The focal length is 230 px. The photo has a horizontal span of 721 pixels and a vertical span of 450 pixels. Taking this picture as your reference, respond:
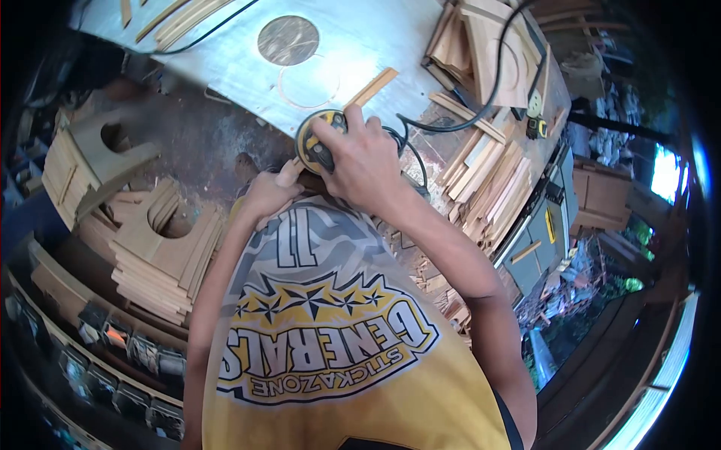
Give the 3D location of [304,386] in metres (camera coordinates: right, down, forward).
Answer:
(-0.038, 0.123, 0.158)

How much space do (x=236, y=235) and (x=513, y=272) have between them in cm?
101.4

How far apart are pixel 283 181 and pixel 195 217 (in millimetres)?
1054

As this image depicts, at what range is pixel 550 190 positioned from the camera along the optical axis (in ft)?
2.24

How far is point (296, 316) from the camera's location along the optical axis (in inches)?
8.72

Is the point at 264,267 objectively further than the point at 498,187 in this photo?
No

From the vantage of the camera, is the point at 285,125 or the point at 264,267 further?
the point at 285,125

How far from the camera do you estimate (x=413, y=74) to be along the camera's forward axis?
38.0 cm

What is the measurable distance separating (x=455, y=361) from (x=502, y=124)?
575 mm

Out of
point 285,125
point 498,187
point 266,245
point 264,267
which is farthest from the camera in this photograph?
point 498,187

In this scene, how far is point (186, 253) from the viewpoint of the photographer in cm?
83.1

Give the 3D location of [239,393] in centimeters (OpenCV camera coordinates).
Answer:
(-9.1, 12.8, 13.9)

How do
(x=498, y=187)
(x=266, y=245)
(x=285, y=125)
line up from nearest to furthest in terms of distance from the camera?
1. (x=266, y=245)
2. (x=285, y=125)
3. (x=498, y=187)

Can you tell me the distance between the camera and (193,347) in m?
0.24

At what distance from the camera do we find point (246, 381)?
152mm

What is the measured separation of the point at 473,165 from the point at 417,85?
230 mm

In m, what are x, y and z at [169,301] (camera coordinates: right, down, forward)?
(-0.729, 0.264, 0.692)

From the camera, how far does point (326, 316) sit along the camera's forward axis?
0.24m

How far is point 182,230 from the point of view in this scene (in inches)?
44.29

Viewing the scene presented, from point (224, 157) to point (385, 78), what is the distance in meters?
1.01

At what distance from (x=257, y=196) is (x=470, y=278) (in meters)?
0.35

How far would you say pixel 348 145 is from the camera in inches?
9.68
